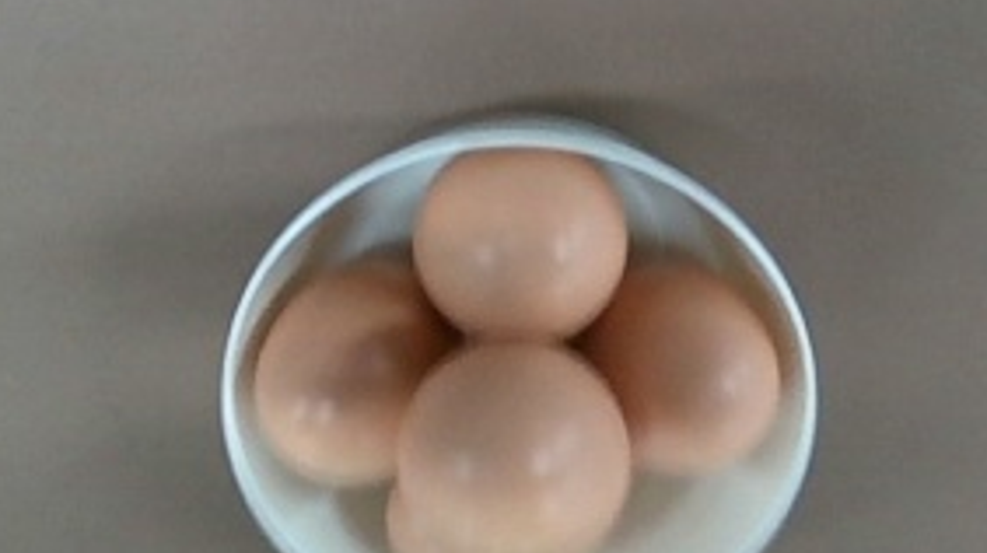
As a diptych made by cutting this image in two, which panel omits the egg located at x=677, y=348, right or left? Answer: left
If only the left half of the picture were kept, would the part of the bowl located at x=687, y=540 be cropped out? Answer: yes
